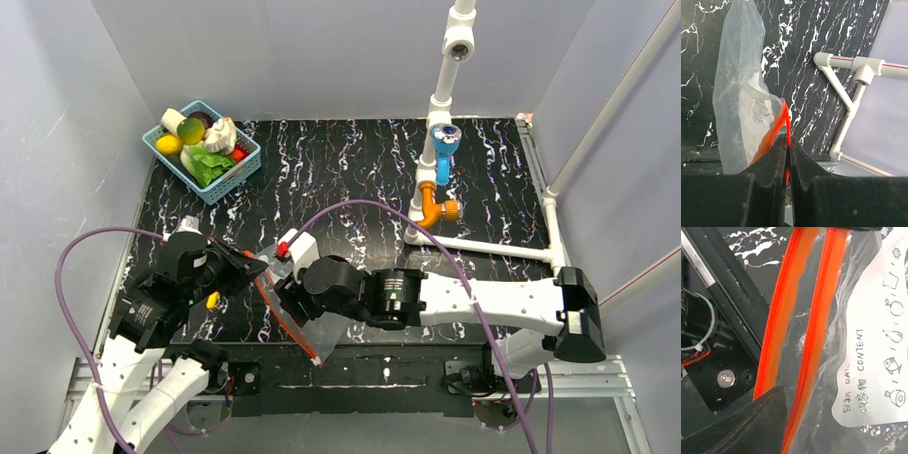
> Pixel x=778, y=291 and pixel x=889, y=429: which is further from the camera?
pixel x=889, y=429
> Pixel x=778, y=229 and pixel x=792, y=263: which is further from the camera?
pixel x=778, y=229
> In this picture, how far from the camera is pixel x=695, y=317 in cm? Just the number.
36.4
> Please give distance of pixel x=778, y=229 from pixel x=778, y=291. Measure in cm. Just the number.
26.9
